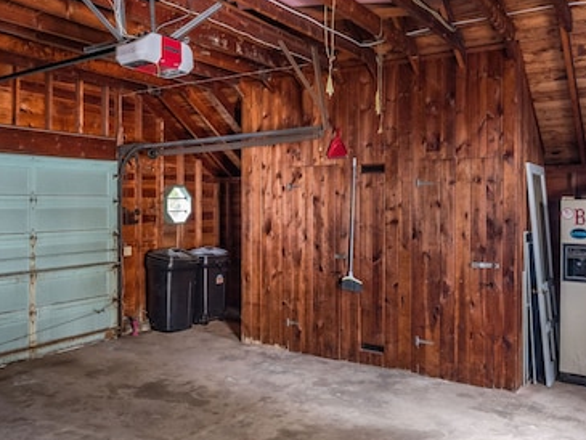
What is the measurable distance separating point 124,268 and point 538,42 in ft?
15.4

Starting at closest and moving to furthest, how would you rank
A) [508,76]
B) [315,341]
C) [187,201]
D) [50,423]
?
[50,423] → [508,76] → [315,341] → [187,201]

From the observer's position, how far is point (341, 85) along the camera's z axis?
5.46 metres

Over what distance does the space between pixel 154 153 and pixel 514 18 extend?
3879mm

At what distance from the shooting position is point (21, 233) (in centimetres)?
509

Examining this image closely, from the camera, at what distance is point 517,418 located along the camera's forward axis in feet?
13.4

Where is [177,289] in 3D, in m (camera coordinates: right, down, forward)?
(-1.40, 0.84, 6.43)

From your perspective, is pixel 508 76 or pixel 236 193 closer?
pixel 508 76

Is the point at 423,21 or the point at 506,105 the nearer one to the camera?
the point at 423,21

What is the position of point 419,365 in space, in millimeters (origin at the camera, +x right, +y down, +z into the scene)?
(1117, 1313, 5059)

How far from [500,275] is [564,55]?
1.75 metres

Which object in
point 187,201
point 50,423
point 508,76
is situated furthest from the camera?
point 187,201

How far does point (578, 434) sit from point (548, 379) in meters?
1.11

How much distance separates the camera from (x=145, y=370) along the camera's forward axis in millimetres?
4869

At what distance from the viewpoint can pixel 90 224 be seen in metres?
5.80

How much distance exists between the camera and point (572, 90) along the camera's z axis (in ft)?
15.7

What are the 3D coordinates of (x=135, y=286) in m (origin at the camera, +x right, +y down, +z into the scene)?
(-1.93, 0.82, 6.50)

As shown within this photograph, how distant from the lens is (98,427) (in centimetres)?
352

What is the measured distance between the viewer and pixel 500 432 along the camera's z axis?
3.79 meters

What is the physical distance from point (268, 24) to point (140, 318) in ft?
12.7

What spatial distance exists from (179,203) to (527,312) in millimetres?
4248

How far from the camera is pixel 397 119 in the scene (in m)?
5.20

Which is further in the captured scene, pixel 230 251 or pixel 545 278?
pixel 230 251
